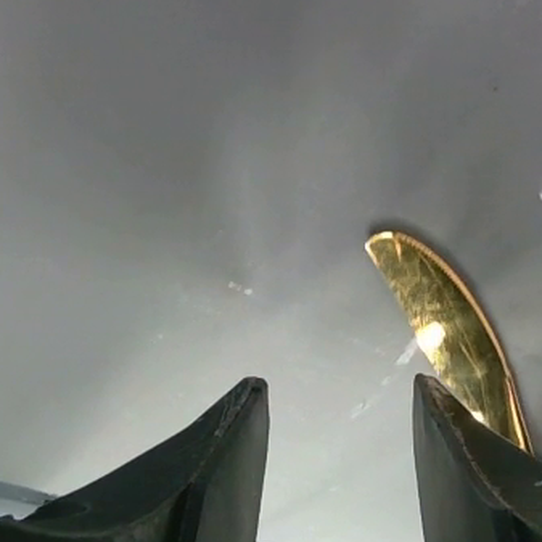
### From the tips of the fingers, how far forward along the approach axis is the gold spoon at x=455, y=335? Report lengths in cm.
roughly 2.0 centimeters

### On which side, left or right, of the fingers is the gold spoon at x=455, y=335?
right

